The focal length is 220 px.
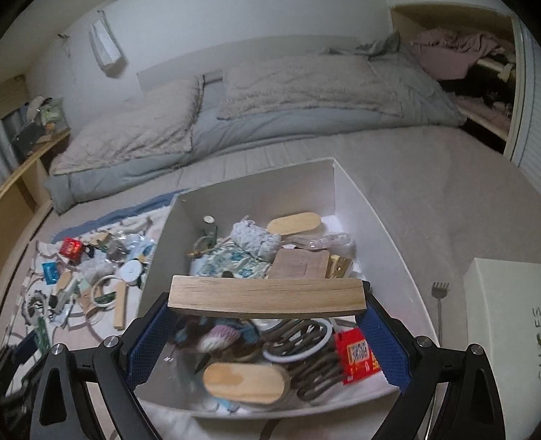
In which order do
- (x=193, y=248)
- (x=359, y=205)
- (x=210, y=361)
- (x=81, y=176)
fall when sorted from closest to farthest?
(x=210, y=361)
(x=359, y=205)
(x=193, y=248)
(x=81, y=176)

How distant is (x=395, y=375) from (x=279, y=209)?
12.99 inches

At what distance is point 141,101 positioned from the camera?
76.6 centimetres

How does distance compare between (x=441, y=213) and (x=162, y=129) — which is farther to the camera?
(x=162, y=129)

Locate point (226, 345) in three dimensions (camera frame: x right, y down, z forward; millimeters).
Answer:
(-43, 124, 191)

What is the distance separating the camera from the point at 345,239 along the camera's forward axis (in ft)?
0.968

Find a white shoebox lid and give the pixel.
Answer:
(512, 320)

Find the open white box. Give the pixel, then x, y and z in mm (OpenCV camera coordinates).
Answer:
(251, 187), at (-29, -51, 348)

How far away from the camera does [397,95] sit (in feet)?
2.166

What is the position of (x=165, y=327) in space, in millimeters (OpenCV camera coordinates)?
(-51, 51, 88)

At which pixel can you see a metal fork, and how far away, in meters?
(439,305), 0.235 meters

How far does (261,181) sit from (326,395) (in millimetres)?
309

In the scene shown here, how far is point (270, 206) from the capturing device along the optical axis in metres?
0.372

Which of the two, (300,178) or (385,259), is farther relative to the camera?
(300,178)

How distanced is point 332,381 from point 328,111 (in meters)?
0.745

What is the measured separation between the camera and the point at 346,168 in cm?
53.0

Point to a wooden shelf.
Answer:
[12,187]

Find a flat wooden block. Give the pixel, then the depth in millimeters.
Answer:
(266,296), 99 millimeters

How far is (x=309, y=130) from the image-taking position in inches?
27.20

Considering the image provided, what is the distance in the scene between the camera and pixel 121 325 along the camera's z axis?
27.3cm

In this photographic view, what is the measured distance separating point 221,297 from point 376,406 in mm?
224

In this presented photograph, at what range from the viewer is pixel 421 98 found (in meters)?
0.656
